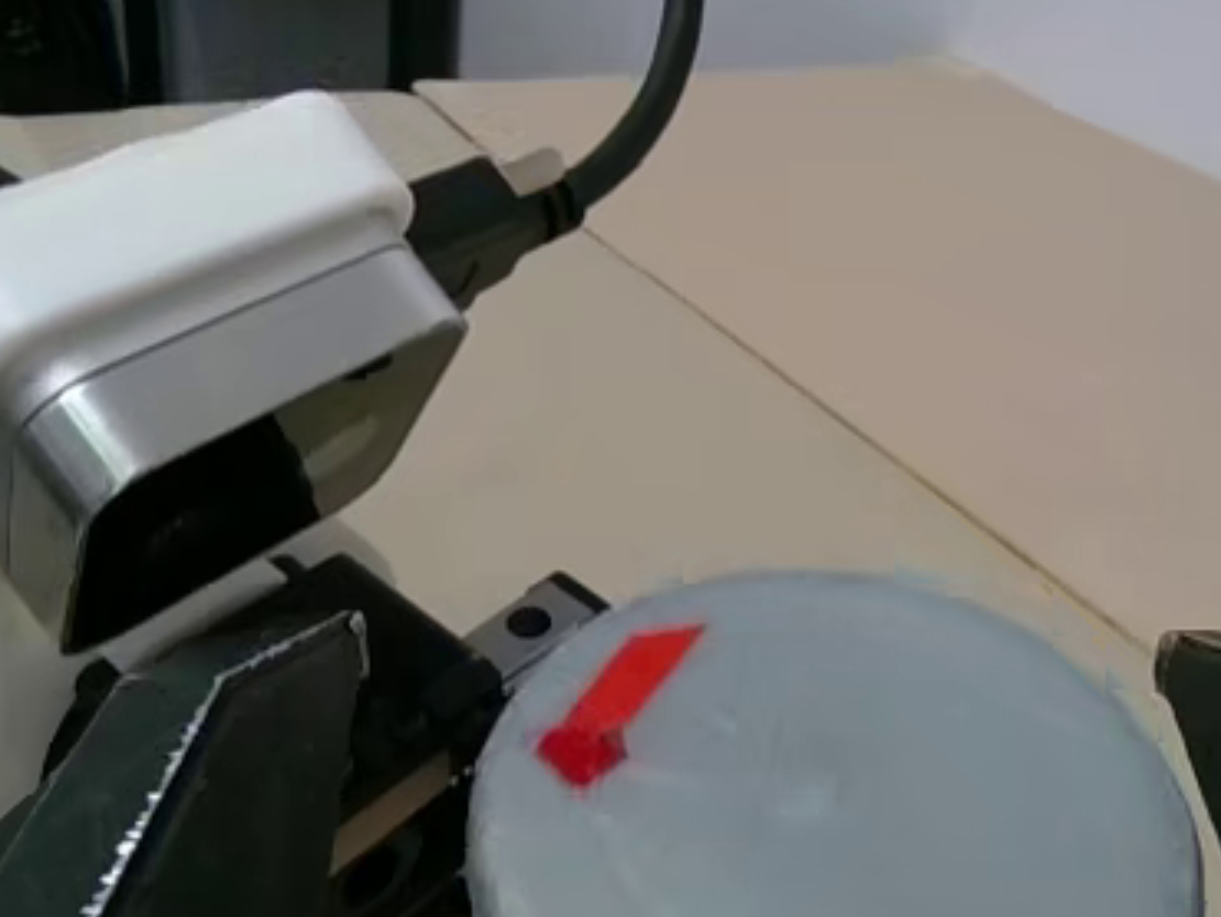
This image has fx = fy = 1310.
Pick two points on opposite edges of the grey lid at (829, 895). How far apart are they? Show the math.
Actual size ≈ 4.6 cm
Edges: (473, 895), (1199, 895)
Size in pixels = 1199 − 473 = 726 px
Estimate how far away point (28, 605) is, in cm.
11.7
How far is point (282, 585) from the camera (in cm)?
14.6
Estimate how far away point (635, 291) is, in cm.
47.6
